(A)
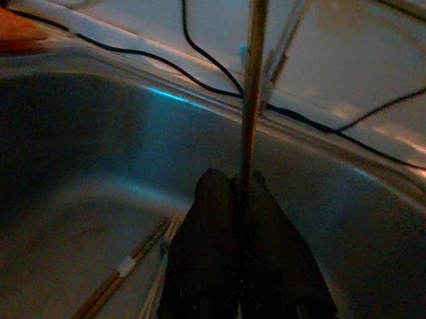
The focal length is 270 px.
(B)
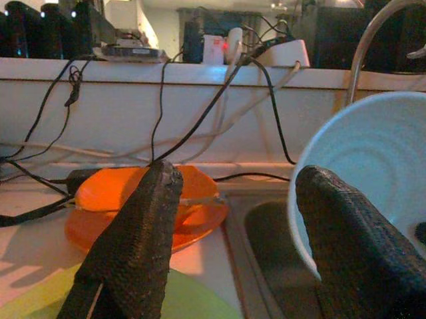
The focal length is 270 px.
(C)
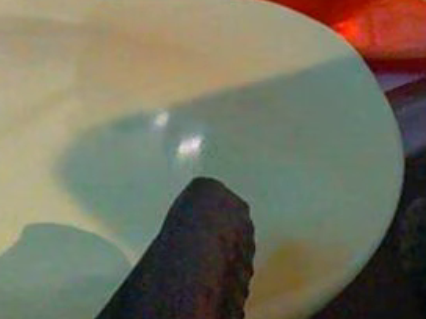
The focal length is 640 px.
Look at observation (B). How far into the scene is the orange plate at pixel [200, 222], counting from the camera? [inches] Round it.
roughly 15 inches
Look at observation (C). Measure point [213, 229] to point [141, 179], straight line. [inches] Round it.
roughly 3 inches
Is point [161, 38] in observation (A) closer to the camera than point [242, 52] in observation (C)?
no
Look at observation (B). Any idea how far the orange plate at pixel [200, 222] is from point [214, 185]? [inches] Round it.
roughly 2 inches
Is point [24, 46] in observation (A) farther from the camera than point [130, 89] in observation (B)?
no
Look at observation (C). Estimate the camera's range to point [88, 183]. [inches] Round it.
roughly 6 inches
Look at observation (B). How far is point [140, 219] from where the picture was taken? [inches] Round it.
roughly 3 inches
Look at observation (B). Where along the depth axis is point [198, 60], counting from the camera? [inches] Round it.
roughly 22 inches
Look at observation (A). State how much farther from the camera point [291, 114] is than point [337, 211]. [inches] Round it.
roughly 3 inches
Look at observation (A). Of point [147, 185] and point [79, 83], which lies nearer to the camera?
point [79, 83]
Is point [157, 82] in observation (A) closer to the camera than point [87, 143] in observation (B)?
yes
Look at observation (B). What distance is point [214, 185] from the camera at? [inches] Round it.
roughly 16 inches
